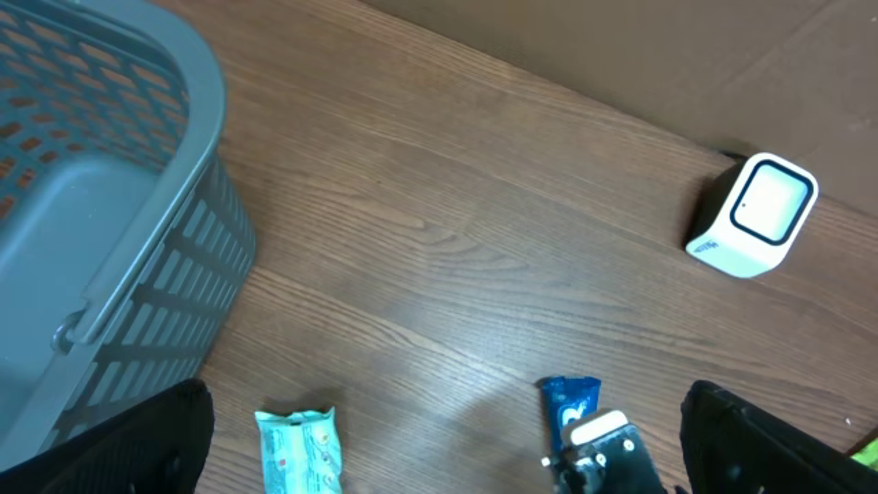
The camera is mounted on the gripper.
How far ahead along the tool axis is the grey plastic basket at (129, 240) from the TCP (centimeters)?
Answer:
around 12.3 centimeters
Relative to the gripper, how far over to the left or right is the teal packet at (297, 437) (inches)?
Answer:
5.3 inches to the left
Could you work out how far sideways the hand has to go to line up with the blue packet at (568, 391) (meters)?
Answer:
0.133 meters to the right
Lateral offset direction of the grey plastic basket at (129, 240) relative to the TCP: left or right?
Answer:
left
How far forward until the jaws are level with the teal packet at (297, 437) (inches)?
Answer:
around 8.7 inches
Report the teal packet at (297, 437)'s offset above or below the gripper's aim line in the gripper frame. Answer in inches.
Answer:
10.5 inches down
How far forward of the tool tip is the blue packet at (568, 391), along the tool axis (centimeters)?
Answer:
around 28.4 centimeters
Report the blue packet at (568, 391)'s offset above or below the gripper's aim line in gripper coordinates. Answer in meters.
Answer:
0.269 meters down
